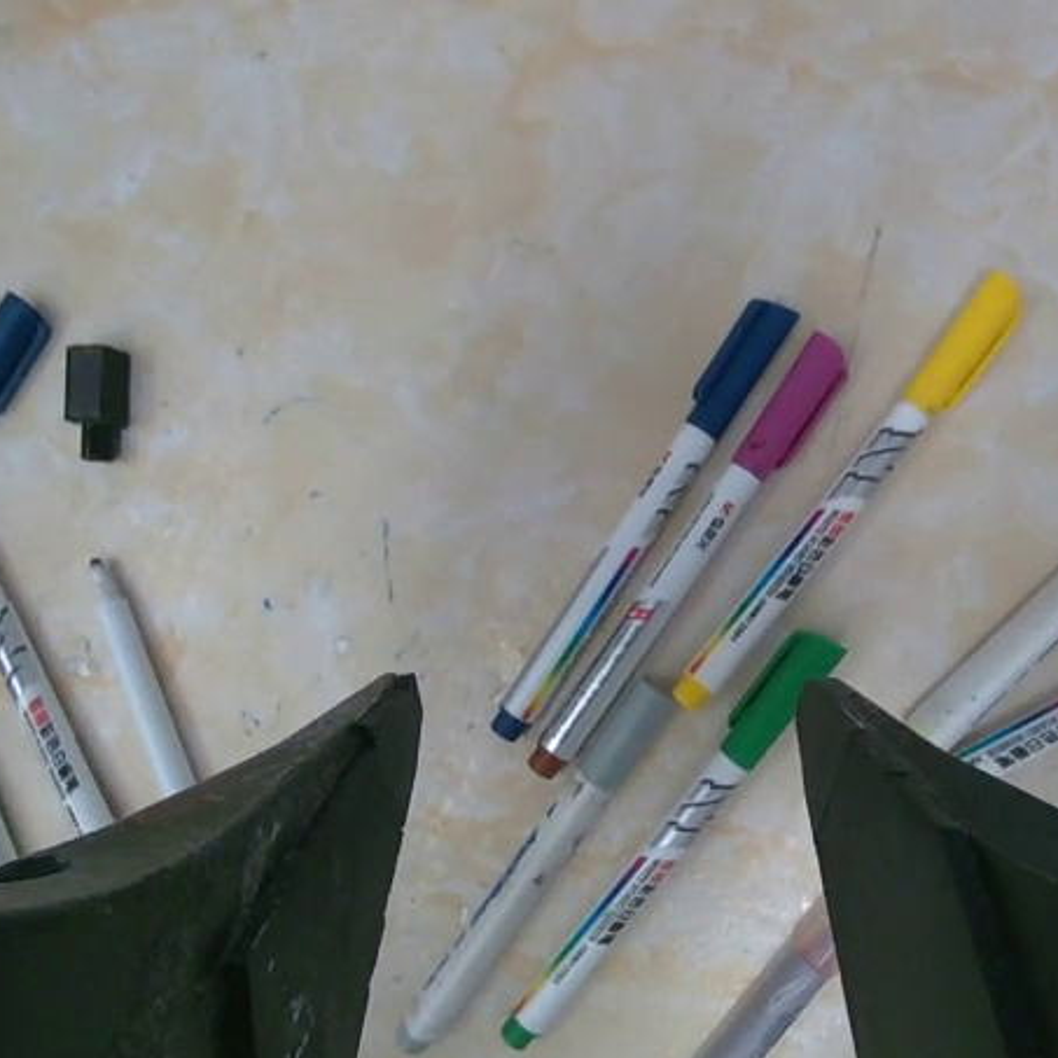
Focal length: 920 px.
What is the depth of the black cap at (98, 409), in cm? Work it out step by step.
True size ≈ 3.3 cm
Edges: (98, 346), (98, 461)
Apparent size = 461 - 346 = 115 px
Distance from the camera = focal length × true size / apparent size = 920 × 3.3 / 115 = 26.4 cm
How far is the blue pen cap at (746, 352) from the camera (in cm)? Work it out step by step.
True size ≈ 3.9 cm
Edges: (698, 426), (777, 305)
Apparent size = √((777 - 698)² + (426 - 305)²) = 145 px
Distance from the camera = focal length × true size / apparent size = 920 × 3.9 / 145 = 24.7 cm
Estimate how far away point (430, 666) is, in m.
0.263
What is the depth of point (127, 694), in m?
0.273
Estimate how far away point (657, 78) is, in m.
0.261
